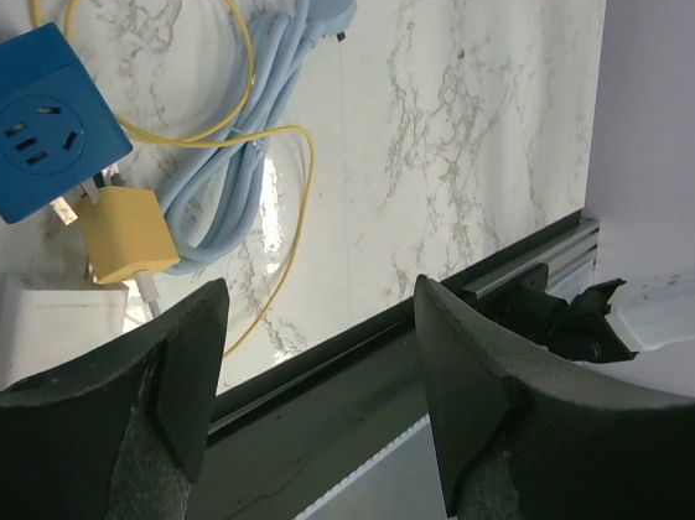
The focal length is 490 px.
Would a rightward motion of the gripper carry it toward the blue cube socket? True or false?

False

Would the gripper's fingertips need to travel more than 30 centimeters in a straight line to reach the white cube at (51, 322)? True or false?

False

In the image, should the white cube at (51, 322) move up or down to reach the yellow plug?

up

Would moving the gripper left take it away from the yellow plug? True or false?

False

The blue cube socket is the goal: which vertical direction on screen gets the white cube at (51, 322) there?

up

